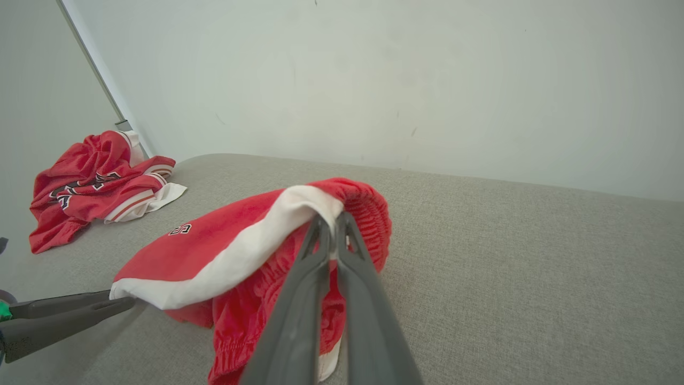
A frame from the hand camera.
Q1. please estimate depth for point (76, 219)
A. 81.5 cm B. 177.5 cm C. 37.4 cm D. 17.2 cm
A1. C

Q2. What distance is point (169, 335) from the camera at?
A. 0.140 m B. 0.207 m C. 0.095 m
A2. B

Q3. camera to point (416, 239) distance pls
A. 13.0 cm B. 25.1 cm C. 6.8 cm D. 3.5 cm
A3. B

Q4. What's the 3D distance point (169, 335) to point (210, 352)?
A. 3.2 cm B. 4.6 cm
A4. B

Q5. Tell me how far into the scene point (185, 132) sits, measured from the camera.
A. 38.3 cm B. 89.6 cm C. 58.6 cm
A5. B

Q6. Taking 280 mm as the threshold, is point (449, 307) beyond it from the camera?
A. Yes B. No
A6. B

